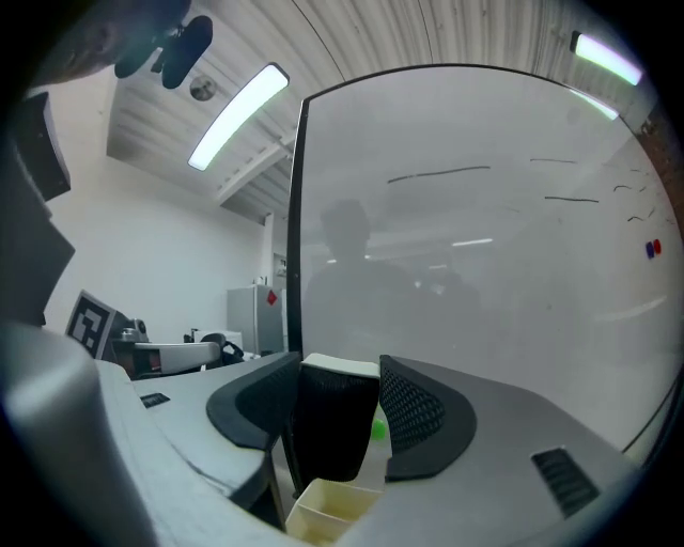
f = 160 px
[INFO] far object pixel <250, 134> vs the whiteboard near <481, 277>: pixel <250, 134>
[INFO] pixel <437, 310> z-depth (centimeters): 13
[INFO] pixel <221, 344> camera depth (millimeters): 546
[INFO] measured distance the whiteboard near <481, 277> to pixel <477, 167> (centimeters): 13
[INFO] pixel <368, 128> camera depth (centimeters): 20
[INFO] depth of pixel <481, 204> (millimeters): 129
